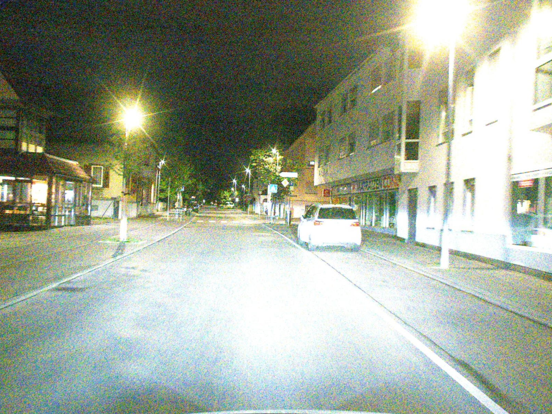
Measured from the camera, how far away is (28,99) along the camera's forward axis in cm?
2769

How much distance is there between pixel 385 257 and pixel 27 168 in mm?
18460

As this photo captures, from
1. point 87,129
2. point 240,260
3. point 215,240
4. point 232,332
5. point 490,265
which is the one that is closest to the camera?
point 232,332

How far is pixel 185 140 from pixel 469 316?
3864 cm

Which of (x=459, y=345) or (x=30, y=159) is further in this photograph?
(x=30, y=159)

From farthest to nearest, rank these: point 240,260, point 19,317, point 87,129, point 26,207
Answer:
1. point 87,129
2. point 26,207
3. point 240,260
4. point 19,317

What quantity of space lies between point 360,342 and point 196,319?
2.36 metres

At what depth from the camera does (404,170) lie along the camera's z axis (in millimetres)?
22937

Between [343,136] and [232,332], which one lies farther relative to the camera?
[343,136]

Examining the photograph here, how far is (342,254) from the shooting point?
17.8 meters

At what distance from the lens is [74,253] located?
1589cm

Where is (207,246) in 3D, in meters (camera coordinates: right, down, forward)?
(-2.59, 1.39, 20.87)

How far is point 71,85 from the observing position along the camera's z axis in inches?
1758

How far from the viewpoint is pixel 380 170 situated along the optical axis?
29259mm

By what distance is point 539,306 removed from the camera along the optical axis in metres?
8.61

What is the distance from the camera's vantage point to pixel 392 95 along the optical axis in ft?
91.6

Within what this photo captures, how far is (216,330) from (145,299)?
8.13 ft

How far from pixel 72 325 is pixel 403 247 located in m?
15.3

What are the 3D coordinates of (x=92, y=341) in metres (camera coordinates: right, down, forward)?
(-2.04, 1.42, 6.18)

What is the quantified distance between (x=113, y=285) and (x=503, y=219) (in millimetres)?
9837

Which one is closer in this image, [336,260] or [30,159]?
[336,260]

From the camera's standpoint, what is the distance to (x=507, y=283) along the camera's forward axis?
11.3 m

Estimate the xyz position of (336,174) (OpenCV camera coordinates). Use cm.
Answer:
(424, -221, 3932)
